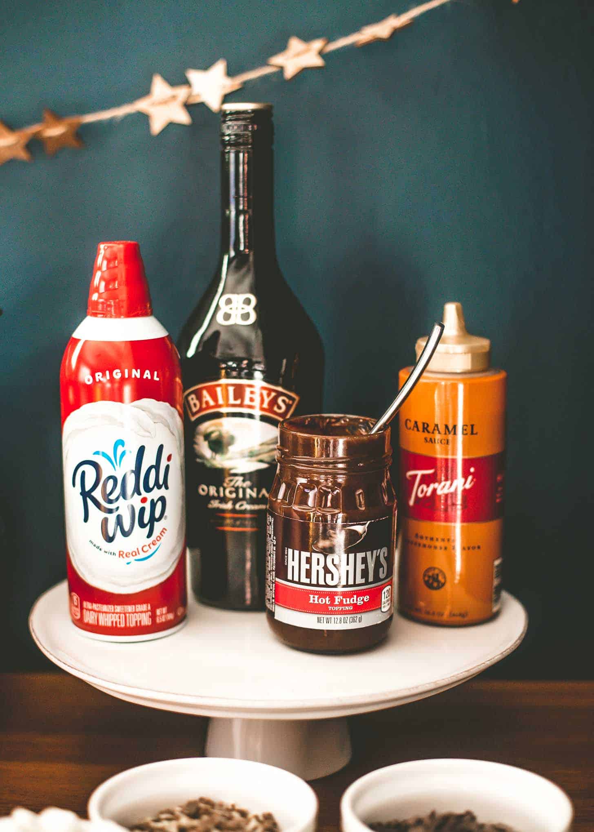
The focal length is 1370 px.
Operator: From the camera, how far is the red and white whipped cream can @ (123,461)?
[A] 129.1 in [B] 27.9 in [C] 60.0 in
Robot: B
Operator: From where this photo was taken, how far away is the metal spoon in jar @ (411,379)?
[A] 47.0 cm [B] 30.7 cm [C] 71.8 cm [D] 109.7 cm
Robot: C
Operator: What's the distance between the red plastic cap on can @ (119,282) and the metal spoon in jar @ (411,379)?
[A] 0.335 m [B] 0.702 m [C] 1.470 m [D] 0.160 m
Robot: D
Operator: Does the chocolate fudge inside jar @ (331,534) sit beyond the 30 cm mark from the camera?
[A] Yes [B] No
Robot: A
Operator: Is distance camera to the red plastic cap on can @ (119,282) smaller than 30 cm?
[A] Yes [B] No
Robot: B
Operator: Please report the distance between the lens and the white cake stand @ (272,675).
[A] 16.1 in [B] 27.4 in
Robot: B
